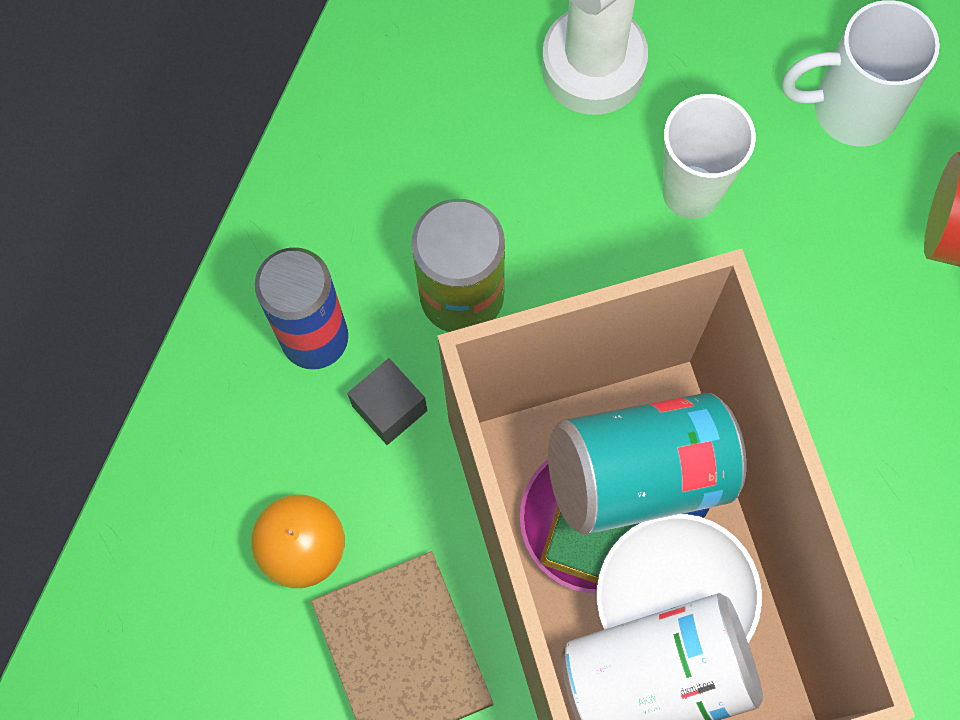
- less depth (the cup at (704, 148) vs the can at (646, 462)): the can
- the mug at (881, 53) distance from viewpoint: 1.174 metres
- sensor-to-spot at (650, 675) distance: 0.898 metres
- far object the spot at (650, 651) vs the spot at (655, 370): the spot at (655, 370)
